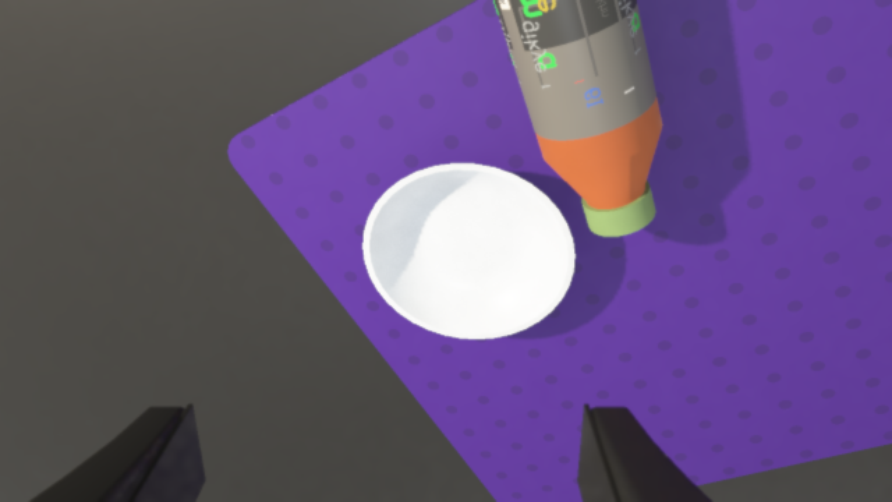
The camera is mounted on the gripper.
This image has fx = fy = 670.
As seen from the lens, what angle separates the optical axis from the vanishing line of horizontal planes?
55 deg
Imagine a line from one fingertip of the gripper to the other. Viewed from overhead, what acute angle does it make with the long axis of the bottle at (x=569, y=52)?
70 deg
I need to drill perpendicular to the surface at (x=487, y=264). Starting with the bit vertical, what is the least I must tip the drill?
0 deg
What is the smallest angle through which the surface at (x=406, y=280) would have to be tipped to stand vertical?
44 deg
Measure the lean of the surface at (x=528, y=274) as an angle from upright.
54 deg
